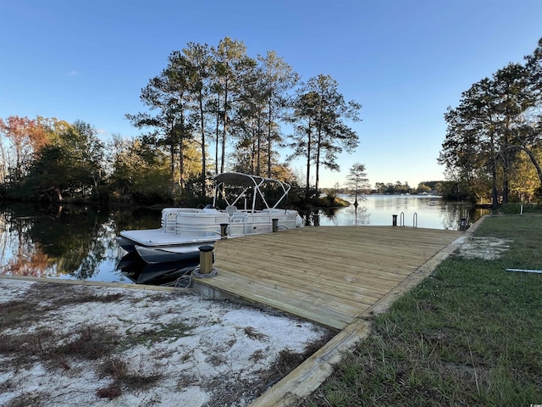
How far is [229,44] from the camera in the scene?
1836 cm

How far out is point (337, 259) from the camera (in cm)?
469

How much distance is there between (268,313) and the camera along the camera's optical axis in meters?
2.70

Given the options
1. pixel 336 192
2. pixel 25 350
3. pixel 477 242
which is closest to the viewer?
pixel 25 350

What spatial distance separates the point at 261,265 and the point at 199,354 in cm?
241

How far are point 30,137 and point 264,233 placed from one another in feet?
129

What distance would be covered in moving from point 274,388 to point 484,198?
129 feet

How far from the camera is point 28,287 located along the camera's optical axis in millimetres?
3605

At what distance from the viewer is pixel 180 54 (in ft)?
61.1

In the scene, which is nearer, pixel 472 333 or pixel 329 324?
pixel 472 333

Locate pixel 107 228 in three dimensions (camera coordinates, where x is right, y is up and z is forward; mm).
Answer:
(-8119, -1244, 13164)

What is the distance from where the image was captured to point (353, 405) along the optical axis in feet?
4.27

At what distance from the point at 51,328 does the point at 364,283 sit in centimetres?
335

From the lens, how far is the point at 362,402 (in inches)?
51.9

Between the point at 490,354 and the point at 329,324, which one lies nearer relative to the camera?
the point at 490,354

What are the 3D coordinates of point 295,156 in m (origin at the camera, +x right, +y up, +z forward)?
(2.16, 4.21, 23.69)

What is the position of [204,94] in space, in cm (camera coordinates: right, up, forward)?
(-481, 788, 1914)

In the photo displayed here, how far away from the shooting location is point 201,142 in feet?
69.0

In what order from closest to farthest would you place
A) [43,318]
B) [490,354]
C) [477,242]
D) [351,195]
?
[490,354]
[43,318]
[477,242]
[351,195]

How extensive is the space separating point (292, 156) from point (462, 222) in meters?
16.2

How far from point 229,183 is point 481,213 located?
861 inches

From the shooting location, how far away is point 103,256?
782 centimetres
